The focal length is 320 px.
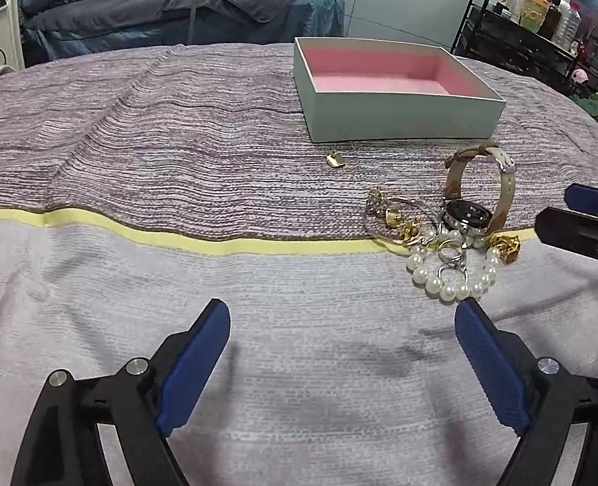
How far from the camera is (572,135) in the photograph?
32.8cm

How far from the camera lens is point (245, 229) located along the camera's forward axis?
0.192 m

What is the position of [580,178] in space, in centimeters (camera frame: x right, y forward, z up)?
(30.4, 23.5, 6.3)

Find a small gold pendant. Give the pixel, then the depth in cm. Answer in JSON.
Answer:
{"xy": [335, 160], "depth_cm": 24.2}

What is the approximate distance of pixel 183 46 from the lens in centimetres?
41.3

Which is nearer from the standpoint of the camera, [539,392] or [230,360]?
[539,392]

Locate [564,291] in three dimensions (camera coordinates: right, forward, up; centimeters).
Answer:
(17.6, 15.5, -3.8)

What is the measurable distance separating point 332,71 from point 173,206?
0.262 m

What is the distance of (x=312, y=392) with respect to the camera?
127mm

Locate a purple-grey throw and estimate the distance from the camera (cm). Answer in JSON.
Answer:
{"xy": [137, 150], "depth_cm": 22.8}

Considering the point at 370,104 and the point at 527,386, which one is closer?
the point at 527,386

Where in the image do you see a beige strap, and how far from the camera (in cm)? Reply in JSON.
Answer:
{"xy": [508, 193], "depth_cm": 16.2}

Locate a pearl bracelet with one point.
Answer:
(452,275)

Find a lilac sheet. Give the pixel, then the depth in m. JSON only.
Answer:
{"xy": [291, 396], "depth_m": 0.125}

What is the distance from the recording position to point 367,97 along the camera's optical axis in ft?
0.740

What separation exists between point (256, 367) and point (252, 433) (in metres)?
0.030

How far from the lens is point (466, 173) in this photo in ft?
0.780

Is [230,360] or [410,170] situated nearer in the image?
[230,360]

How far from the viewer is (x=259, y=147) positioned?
248 millimetres

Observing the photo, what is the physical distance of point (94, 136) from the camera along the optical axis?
8.95 inches

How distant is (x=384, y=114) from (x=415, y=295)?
0.516 ft

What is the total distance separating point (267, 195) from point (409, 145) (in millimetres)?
140
